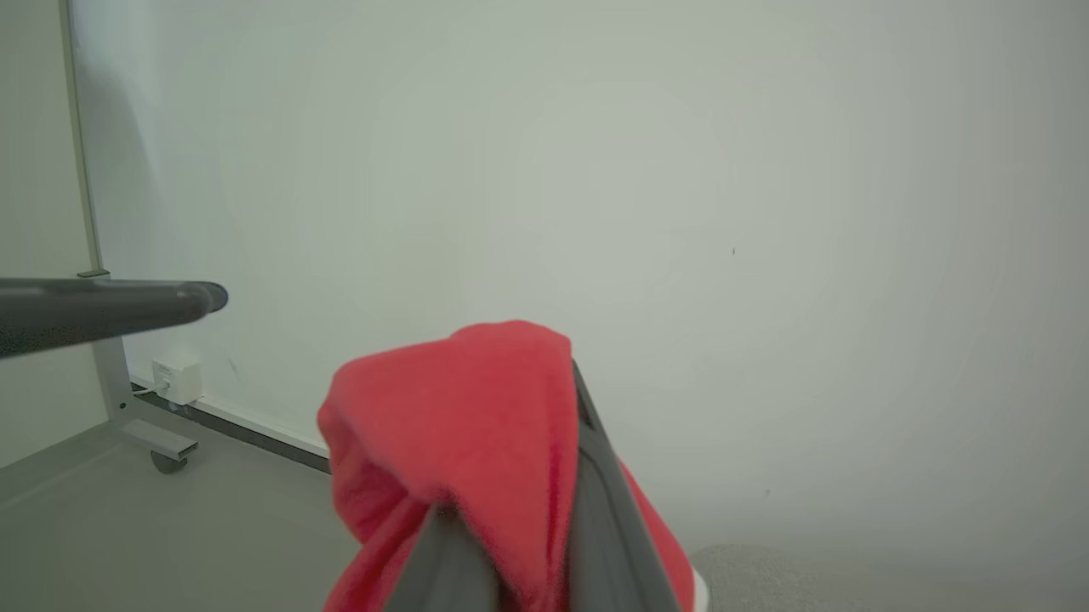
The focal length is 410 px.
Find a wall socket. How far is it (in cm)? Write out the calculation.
Pixel: (173, 377)
Endpoints: (176, 353), (176, 404)
Span in pixels = 404 − 353 = 51 px
Actual span ≈ 11.1 cm
Distance = focal length × actual span / span in pixels = 410 × 11.1 / 51 = 89.2 cm
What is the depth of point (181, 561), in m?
0.641
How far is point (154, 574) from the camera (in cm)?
61.2
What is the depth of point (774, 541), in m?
0.636
